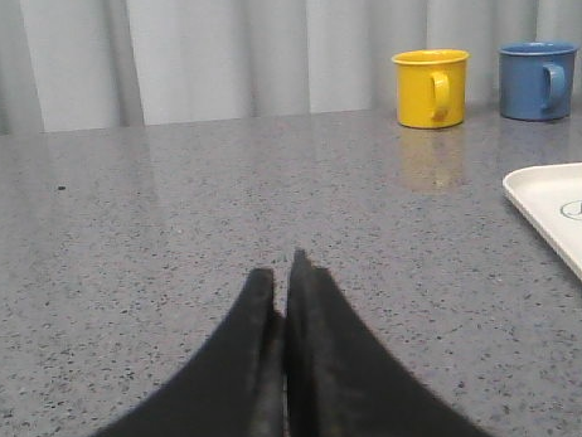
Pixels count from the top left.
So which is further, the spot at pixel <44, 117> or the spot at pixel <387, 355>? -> spot at pixel <44, 117>
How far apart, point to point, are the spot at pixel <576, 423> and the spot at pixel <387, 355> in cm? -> 17.9
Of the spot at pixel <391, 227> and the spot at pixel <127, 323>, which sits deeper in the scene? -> spot at pixel <391, 227>
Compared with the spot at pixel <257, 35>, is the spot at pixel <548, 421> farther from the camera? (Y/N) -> N
